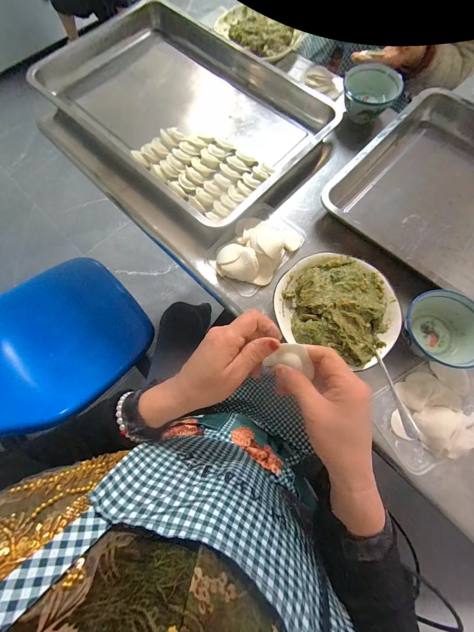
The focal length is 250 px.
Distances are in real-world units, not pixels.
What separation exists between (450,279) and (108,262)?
1403 millimetres

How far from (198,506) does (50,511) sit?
0.375ft

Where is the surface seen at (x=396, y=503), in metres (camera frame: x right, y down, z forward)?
(0.313, 0.369, 0.501)

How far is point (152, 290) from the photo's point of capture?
1.283 m

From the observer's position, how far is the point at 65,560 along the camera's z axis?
0.168m

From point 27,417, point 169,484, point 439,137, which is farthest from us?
point 27,417

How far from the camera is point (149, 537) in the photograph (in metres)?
0.192

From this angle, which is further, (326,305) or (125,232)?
(125,232)

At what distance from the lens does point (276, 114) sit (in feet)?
2.017

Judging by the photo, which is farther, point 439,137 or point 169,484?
point 439,137

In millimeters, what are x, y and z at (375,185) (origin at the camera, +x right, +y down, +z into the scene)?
(287, -270, 535)

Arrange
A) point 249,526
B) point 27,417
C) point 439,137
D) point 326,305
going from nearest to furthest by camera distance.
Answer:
point 249,526 < point 326,305 < point 439,137 < point 27,417

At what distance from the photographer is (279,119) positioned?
60.6 cm

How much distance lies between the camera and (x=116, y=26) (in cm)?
68.4

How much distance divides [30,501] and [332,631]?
25.7 cm

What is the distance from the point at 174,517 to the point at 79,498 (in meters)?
0.081

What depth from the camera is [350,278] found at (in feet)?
1.321

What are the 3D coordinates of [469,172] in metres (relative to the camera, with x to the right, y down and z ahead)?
(0.492, -0.304, 0.551)

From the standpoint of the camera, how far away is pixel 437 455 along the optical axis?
36.8cm

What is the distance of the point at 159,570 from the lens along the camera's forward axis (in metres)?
0.171

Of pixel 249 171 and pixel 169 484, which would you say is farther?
pixel 249 171

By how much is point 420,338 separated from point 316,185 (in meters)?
0.339
